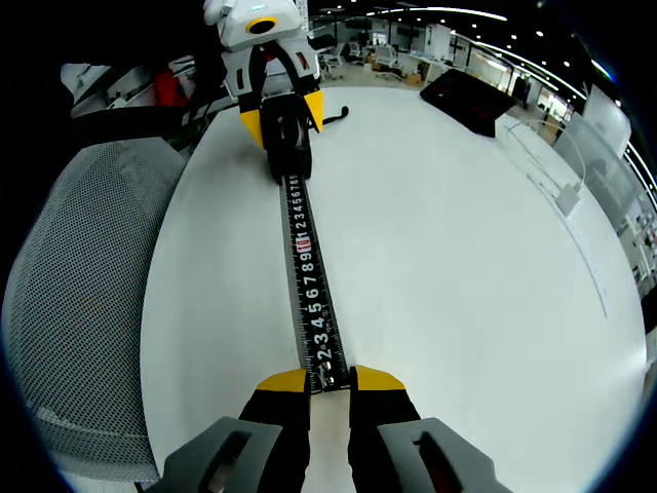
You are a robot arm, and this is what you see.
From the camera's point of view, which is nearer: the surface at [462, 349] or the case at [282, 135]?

the surface at [462, 349]

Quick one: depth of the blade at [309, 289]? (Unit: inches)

5.7 inches

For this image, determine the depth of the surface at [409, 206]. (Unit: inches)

7.6 inches

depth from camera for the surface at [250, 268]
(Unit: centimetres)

16.5 centimetres

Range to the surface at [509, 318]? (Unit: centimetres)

13.2 centimetres

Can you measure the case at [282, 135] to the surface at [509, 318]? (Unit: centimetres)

26.7 centimetres

